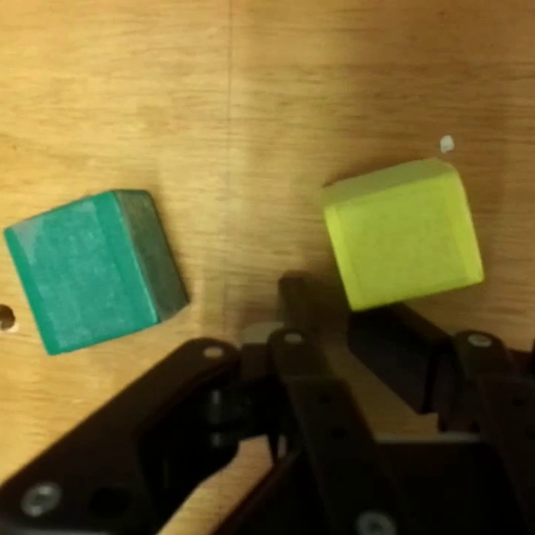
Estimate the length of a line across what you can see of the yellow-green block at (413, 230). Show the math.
Real size ≈ 3.4 cm
Opposite edges: (333, 250), (471, 216)
Apparent size = √((471 - 333)² + (250 - 216)²) = 142 px
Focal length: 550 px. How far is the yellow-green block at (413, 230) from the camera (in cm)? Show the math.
Depth = focal length · real size / apparent size = 550 · 3.4 / 142 = 13.2 cm
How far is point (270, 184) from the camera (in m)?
0.17
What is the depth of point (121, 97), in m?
0.17
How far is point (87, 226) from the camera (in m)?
0.15
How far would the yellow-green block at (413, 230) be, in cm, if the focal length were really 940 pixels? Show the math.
Depth = focal length · real size / apparent size = 940 · 3.4 / 142 = 22.5 cm
